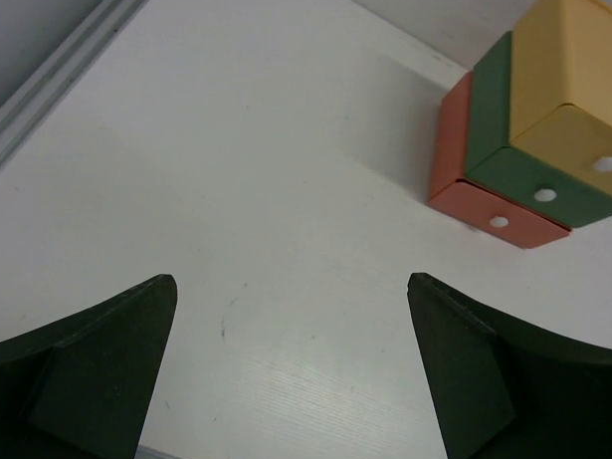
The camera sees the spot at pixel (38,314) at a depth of 34.2 centimeters.
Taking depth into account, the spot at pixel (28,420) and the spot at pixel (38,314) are 33.1 centimeters apart.
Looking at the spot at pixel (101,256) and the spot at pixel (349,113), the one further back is the spot at pixel (349,113).
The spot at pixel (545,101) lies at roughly 38.1 centimeters from the camera.
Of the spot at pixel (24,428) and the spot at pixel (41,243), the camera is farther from the spot at pixel (41,243).
